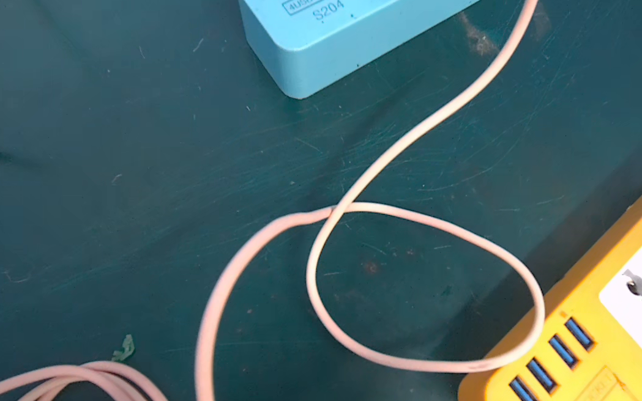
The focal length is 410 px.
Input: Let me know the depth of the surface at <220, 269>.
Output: 0.181 meters.
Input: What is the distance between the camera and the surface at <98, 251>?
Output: 0.186 meters.
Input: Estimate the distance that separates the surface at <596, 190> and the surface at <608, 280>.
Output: 0.060 meters.
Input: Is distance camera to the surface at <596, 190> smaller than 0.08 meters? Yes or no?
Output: No.
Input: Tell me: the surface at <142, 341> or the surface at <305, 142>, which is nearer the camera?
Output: The surface at <142, 341>.
